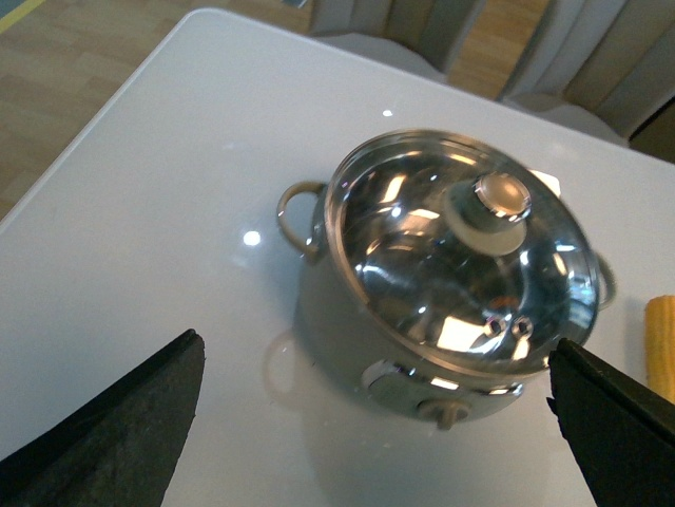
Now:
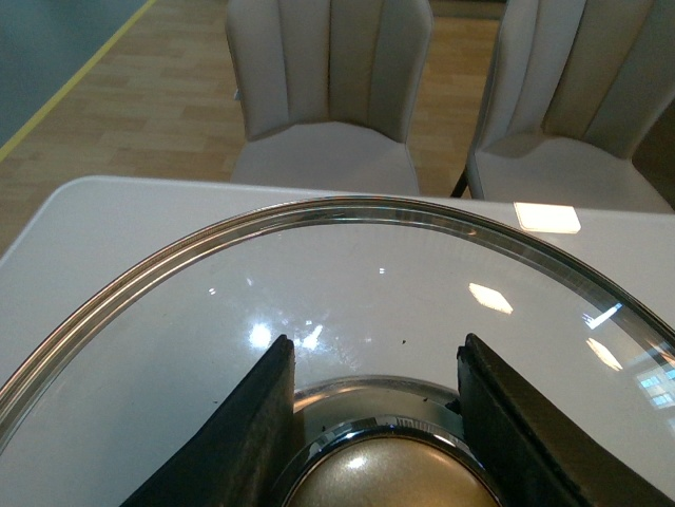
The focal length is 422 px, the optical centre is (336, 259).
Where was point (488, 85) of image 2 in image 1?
[532, 39]
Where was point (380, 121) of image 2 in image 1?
[429, 49]
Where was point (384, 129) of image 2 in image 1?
[430, 57]
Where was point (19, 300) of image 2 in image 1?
[170, 83]
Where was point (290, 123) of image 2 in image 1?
[349, 29]
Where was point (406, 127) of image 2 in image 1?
[451, 59]
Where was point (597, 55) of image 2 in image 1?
[630, 37]
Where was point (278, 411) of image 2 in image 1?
on the gripper
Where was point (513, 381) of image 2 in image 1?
on the gripper
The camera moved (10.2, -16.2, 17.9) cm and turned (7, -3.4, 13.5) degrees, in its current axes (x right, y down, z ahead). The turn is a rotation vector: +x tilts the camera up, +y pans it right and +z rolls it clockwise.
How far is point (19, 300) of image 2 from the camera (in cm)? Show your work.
Match in image 1: (170, 83)
Lens distortion: small
With the camera's turn undone = (170, 83) rotated by (-7, 3.4, -13.5) degrees = (175, 181)
Disparity in x = 175 - 19 = 156 px
Pixels from centre = 175 - 336 = -161 px
Depth = (focal length × move right - pixels from centre × move ahead) / disparity = (422 × 10.2 - (-161) × 17.9) / 156 = (4304.4 - (-2881.9)) / 156 = 7186.3 / 156 = 46.1 cm
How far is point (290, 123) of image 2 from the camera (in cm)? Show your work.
Match in image 1: (349, 29)
Lens distortion: small
With the camera's turn undone = (349, 29) rotated by (-7, 3.4, -13.5) degrees = (327, 92)
Disparity in x = 327 - 290 = 37 px
Pixels from centre = 327 - 336 = -9 px
Depth = (focal length × move right - pixels from centre × move ahead) / disparity = (422 × 10.2 - (-9) × 17.9) / 37 = (4304.4 - (-161.1)) / 37 = 4465.5 / 37 = 120.7 cm
